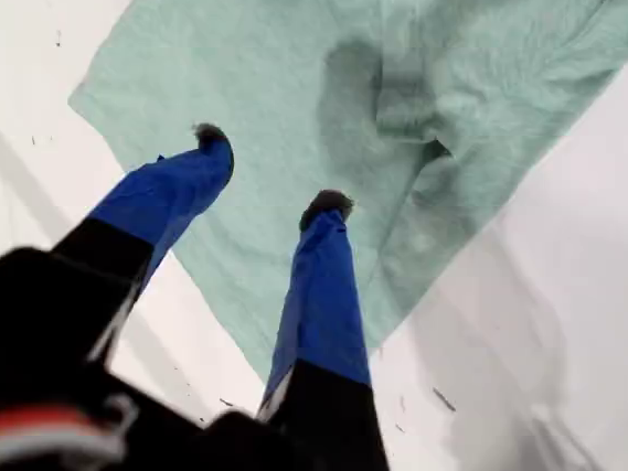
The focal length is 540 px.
**Compute the depth of point (135, 146) in camera coordinates. [m]**
0.370 m

**Can you tell how far point (620, 355) is from the camera, in m?**
0.267 m

**camera to point (485, 180) distance pls
[m]**
0.266 m

